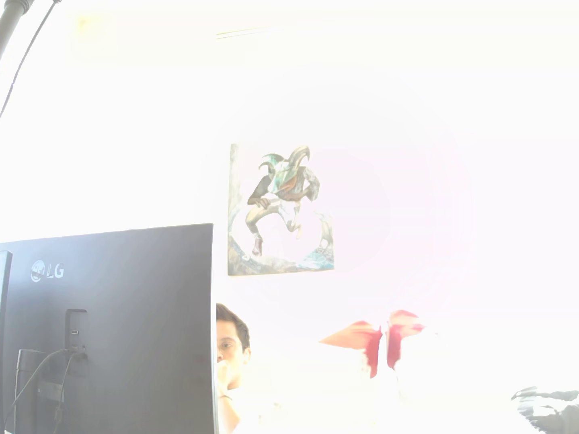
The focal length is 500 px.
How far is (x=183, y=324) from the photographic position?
778 millimetres

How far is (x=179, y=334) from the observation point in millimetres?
772

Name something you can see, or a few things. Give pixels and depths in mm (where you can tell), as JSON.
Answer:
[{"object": "person", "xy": [230, 346]}, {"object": "monitor", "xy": [103, 329], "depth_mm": 776}]

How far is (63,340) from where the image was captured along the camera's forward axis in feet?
2.511

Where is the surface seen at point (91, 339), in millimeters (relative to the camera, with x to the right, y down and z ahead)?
(-351, 210, 769)

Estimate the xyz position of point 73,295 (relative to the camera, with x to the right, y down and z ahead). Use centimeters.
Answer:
(-39.4, 13.8, 79.5)

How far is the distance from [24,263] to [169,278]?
31.1 cm

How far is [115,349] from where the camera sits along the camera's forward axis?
0.765m

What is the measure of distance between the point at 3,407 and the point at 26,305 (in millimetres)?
214

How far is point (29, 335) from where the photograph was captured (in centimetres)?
76.1

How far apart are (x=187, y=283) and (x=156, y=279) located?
0.186 feet

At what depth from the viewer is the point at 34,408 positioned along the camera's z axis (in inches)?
28.09

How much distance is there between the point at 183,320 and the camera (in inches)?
30.70

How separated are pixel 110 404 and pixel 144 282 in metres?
0.228

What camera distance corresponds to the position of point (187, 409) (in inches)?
28.75
